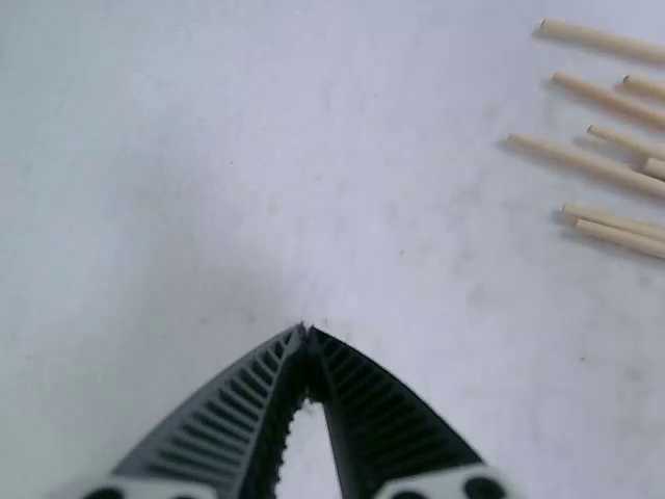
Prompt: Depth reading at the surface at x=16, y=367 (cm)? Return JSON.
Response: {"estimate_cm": 18.6}

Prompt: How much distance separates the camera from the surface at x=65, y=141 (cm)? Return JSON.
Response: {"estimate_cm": 20.4}

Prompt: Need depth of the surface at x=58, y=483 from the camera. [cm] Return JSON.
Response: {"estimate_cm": 17.4}

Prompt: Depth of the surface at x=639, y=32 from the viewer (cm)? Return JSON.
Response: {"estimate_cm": 17.6}

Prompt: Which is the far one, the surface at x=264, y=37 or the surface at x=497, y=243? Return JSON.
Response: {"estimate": "surface at x=264, y=37"}

